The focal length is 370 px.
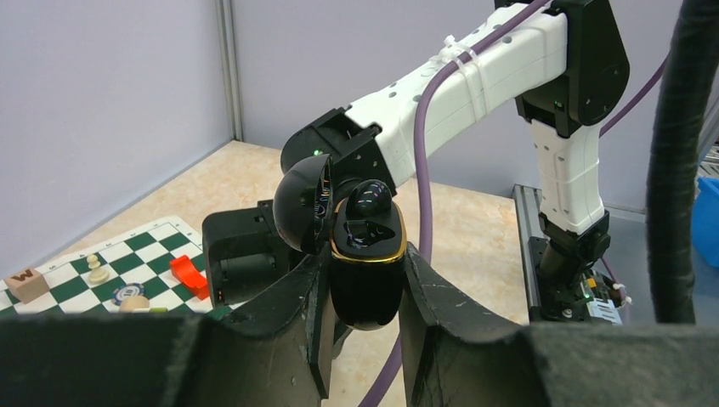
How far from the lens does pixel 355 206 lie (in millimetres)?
115

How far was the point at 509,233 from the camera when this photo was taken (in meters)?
0.706

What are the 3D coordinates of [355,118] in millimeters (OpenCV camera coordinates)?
(-3, -64, 275)

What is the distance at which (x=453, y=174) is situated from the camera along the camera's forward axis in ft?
2.941

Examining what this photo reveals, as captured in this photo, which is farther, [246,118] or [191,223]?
[246,118]

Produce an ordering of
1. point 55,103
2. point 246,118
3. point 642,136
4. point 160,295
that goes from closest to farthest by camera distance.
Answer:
point 160,295
point 55,103
point 642,136
point 246,118

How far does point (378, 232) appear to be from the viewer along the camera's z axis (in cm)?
11.3

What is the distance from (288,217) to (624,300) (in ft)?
2.073

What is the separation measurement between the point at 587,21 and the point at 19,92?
2.201 ft

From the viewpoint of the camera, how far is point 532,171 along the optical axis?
843 millimetres

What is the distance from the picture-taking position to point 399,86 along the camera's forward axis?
287 millimetres

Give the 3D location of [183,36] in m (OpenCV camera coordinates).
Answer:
(-0.361, -0.345, 0.755)

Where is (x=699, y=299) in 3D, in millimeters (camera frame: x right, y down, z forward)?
(552, 156, 582)

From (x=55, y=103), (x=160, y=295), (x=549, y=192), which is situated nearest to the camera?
(x=549, y=192)

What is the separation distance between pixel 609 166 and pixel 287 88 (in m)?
0.759

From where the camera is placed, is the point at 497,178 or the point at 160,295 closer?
the point at 160,295

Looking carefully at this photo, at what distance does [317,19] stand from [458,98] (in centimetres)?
63.7

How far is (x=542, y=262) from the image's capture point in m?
0.590

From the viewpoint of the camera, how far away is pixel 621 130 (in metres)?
0.740

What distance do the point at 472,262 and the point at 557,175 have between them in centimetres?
24.4

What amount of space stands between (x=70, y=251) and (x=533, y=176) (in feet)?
2.982

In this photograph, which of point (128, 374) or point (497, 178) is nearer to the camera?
point (128, 374)

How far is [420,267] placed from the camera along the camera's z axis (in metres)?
0.110
